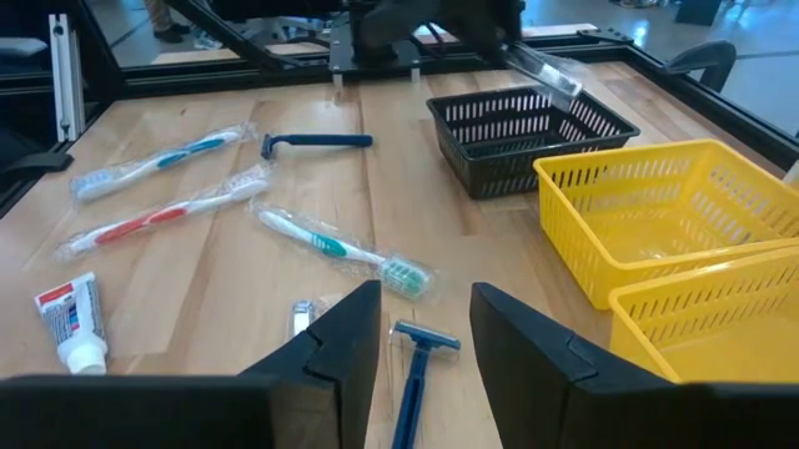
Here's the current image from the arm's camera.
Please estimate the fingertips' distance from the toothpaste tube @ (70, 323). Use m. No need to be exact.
The gap is 0.26 m.
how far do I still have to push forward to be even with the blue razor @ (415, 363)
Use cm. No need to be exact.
The blue razor @ (415, 363) is 10 cm ahead.
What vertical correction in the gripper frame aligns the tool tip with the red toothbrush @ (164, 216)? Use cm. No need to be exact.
For the arm to point straight at the red toothbrush @ (164, 216), its up/down shift in the end effector's frame is 6 cm down.
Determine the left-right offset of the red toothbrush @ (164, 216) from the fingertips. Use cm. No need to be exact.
Looks like 21 cm to the left.
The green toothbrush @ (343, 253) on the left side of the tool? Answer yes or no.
yes
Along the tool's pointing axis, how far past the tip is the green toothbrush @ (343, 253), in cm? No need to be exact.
About 18 cm.
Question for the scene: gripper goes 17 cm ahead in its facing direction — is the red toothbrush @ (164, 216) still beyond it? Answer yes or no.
yes
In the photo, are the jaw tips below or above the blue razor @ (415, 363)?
The jaw tips appear above the blue razor @ (415, 363) in the photo.
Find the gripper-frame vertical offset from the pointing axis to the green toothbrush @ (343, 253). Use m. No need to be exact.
It's 0.07 m down in the gripper's frame.
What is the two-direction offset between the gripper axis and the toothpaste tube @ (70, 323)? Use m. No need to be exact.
Shift 0.21 m to the left and 0.09 m down.
